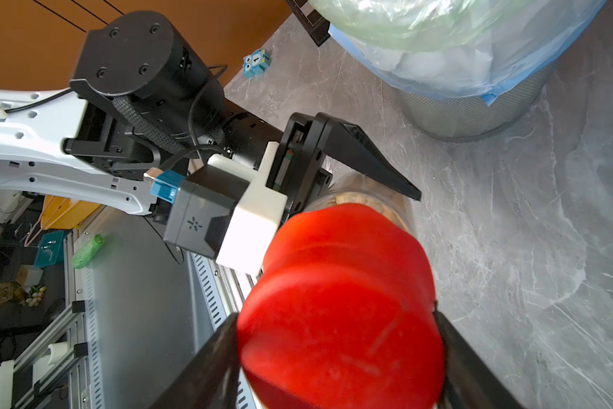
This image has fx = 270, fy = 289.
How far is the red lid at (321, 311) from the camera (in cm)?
7.9
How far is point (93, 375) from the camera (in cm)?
62.9
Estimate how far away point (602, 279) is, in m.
0.308
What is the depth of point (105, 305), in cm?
68.0
